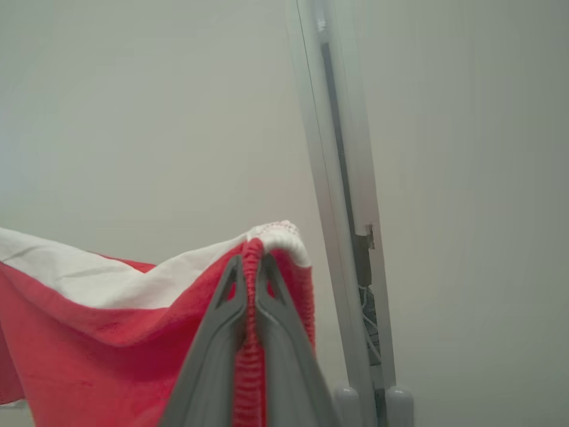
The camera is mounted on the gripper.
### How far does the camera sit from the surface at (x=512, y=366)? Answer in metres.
0.36 m

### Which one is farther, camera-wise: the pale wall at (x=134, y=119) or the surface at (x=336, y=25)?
The pale wall at (x=134, y=119)

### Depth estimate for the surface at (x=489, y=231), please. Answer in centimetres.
34 cm

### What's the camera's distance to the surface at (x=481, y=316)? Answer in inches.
14 in

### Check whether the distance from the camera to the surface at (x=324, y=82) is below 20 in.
Yes

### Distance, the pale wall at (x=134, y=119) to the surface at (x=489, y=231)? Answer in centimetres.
51 cm

